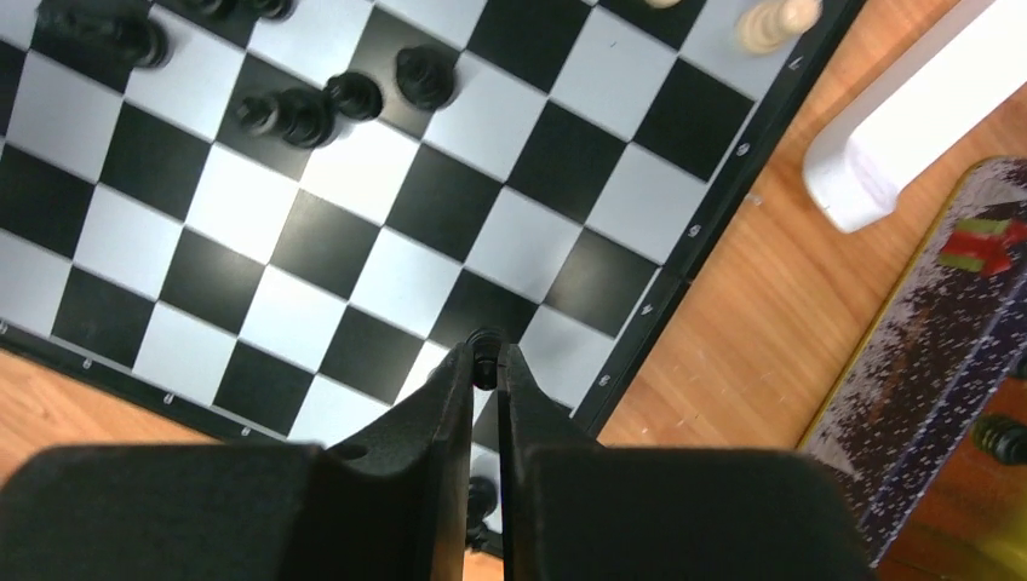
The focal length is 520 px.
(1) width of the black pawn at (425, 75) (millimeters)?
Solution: 19
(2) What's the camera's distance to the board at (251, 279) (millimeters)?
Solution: 188
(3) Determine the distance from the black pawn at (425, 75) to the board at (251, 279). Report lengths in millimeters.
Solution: 95
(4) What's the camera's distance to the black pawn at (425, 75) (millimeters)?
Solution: 168
